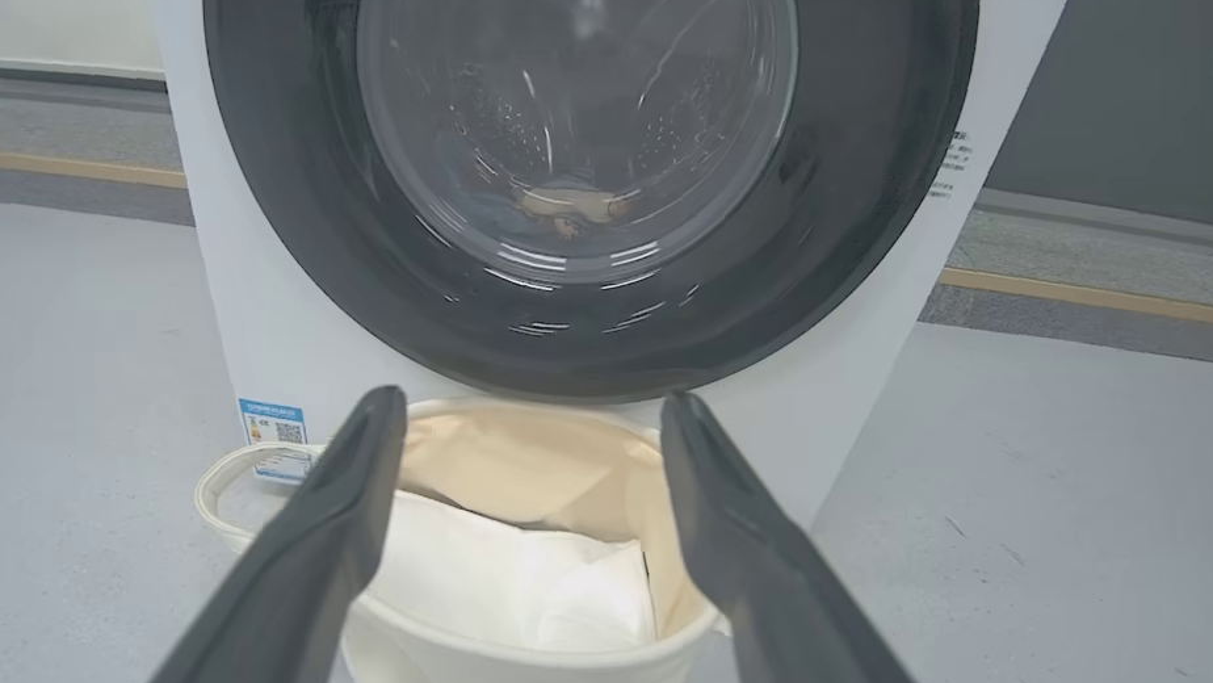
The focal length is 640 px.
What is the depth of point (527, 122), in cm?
50.2
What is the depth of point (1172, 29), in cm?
114.2
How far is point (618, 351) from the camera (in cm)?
51.8
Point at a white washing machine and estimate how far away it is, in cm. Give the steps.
Pixel: (594, 113)
Edges: (192, 200), (973, 200)
Apparent size = 973 − 192 = 781 px
Real size ≈ 59.4 cm
Depth = focal length × real size / apparent size = 640 × 59.4 / 781 = 48.7 cm
